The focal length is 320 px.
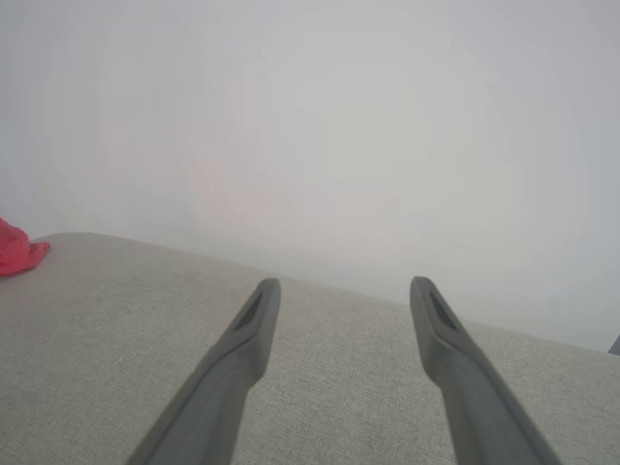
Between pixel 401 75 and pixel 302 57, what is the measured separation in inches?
5.37

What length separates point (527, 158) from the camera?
381mm

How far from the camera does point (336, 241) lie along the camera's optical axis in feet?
1.809

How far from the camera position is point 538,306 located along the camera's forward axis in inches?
18.16

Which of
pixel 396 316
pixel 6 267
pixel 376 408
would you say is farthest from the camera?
pixel 6 267

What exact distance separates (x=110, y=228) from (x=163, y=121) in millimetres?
338

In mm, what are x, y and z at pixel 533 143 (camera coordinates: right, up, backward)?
(277, 110, -371)

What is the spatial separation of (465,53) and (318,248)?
1.190 feet

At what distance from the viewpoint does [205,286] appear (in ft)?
1.383

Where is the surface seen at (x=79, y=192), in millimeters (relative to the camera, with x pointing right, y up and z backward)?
(-522, 90, -761)

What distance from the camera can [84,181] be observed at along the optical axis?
2.416 ft

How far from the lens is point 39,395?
283 mm

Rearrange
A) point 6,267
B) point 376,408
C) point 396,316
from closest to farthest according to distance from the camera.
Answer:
point 376,408, point 396,316, point 6,267

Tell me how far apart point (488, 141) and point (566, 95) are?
0.093m

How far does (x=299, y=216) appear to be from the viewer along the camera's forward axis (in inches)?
21.88

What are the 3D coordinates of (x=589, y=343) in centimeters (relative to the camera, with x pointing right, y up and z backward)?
(43.4, -17.4, -45.3)

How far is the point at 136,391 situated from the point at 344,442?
181mm

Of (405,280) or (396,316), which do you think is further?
(405,280)

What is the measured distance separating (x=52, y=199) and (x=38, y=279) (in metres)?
0.475

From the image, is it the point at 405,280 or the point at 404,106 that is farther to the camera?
the point at 405,280

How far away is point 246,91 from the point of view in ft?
1.605

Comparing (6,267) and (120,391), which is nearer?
(120,391)

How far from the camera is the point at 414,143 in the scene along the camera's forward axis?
0.428m
